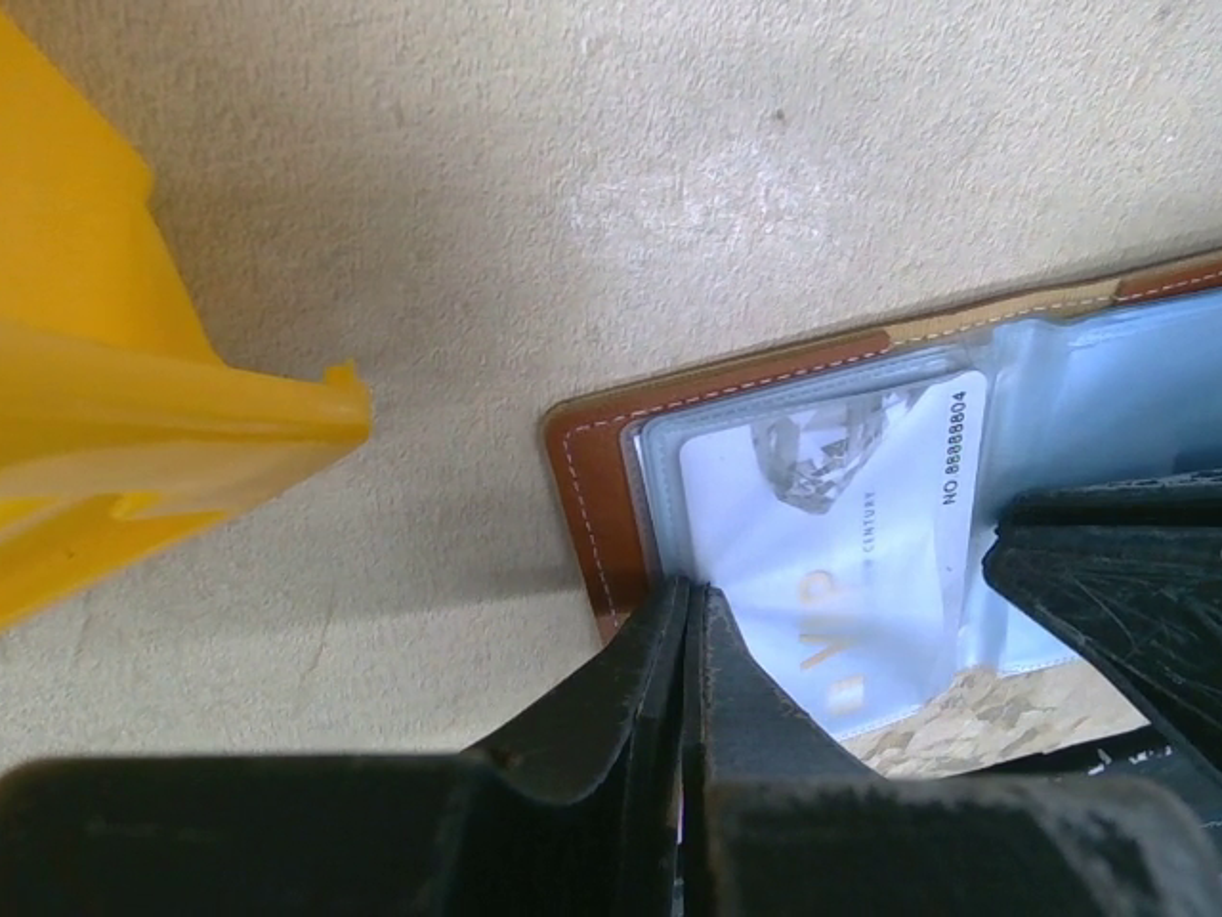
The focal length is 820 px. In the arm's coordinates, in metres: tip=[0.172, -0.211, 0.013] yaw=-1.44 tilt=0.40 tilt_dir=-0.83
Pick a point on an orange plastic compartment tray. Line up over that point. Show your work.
Orange plastic compartment tray: at (98, 440)
Where the gripper would land: (674, 568)
Gap right in the image ≈ -0.051 m
Gap up in the image ≈ 0.078 m
Image right, in the arm's axes = (cos(yaw), sin(yaw)) = (cos(-1.44), sin(-1.44)) = (0.130, -0.991)
Image up, in the arm's axes = (-sin(yaw), cos(yaw)) = (0.991, 0.130)
Move = gap right × image right + gap up × image up = -0.051 × (0.130, -0.991) + 0.078 × (0.991, 0.130) = (0.071, 0.061) m
New position = tip + move = (0.172, -0.211) + (0.071, 0.061) = (0.243, -0.150) m
Distance to move = √(0.071² + 0.061²) = 0.094 m
Lined up before the move (within 0.02 m)? 0.094 ≥ 0.02, so no
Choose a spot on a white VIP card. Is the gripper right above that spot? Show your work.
White VIP card: at (829, 488)
Where the gripper would land: (674, 568)
Gap right in the image ≈ 0.027 m
Gap up in the image ≈ 0.019 m
Image right, in the arm's axes = (cos(yaw), sin(yaw)) = (cos(-1.44), sin(-1.44)) = (0.130, -0.991)
Image up, in the arm's axes = (-sin(yaw), cos(yaw)) = (0.991, 0.130)
Move = gap right × image right + gap up × image up = 0.027 × (0.130, -0.991) + 0.019 × (0.991, 0.130) = (0.022, -0.024) m
New position = tip + move = (0.172, -0.211) + (0.022, -0.024) = (0.194, -0.235) m
Distance to move = √(0.022² + (-0.024)²) = 0.033 m
Lined up (within 0.02 m)? 0.033 ≥ 0.02, so no
